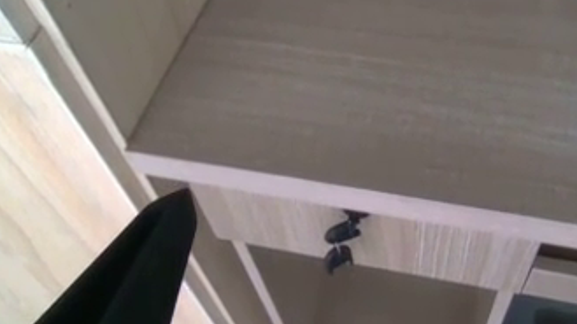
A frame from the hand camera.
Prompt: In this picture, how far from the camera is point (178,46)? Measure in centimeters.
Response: 48.3 centimetres, roughly.

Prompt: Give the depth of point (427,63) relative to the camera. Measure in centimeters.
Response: 44.0 centimetres from the camera.

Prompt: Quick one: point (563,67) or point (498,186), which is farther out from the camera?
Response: Point (563,67) sits farther back.

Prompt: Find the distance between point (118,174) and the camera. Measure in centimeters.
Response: About 43.8 centimetres.

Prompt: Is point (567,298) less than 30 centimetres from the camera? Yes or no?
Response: No

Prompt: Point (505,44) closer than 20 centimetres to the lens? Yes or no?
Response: No

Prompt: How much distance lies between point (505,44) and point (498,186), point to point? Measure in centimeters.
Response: Best guess: 14.0 centimetres.

